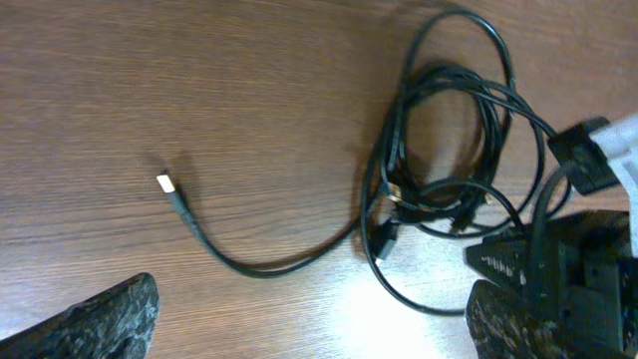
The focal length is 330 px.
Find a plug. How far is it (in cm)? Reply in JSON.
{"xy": [384, 233], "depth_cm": 28.2}
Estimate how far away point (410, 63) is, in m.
0.266
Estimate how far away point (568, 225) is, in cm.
19.9
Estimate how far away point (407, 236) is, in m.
0.301
